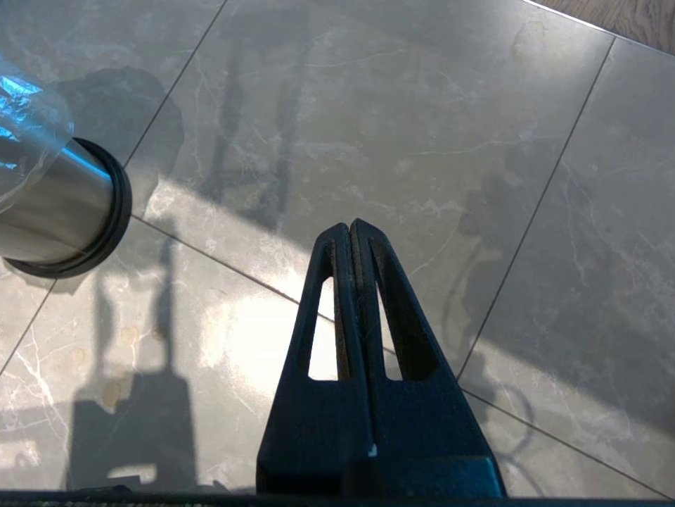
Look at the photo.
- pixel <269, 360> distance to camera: 0.629 meters
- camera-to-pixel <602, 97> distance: 0.687 meters
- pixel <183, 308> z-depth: 0.647 meters
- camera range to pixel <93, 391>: 0.628 meters
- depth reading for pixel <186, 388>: 0.625 meters
